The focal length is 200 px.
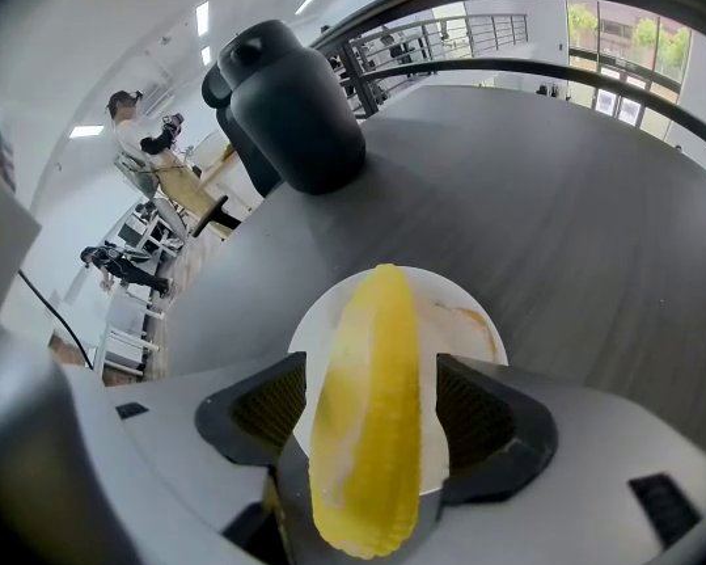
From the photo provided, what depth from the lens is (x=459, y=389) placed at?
6.5cm

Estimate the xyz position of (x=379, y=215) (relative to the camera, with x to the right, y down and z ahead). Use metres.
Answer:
(0.025, -0.064, 0.182)

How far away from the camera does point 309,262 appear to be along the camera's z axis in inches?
7.70

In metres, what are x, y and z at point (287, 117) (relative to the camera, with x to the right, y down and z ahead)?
(-0.070, -0.166, 0.159)

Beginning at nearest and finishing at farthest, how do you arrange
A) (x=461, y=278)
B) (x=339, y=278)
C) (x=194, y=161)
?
(x=461, y=278) → (x=339, y=278) → (x=194, y=161)

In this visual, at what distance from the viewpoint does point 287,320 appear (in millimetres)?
176

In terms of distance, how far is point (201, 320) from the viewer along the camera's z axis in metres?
0.246

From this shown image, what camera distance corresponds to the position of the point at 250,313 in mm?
202

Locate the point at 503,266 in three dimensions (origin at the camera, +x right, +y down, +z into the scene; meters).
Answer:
(0.101, -0.009, 0.112)

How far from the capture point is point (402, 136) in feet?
0.763

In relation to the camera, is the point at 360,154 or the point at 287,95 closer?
the point at 287,95

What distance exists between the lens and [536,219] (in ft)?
0.363

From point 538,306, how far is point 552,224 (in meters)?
0.068

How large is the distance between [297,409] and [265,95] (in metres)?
0.250

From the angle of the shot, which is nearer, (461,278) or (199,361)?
(461,278)

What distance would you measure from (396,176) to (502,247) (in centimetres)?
13.8

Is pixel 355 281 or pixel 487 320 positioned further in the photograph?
pixel 355 281

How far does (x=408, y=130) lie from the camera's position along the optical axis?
236 mm

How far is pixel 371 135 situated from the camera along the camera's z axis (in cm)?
27.2

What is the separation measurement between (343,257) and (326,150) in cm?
13.2

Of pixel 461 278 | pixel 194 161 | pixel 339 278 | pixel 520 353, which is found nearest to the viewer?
pixel 520 353

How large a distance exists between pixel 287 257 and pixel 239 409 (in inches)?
7.13

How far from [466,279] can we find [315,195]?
0.216 meters
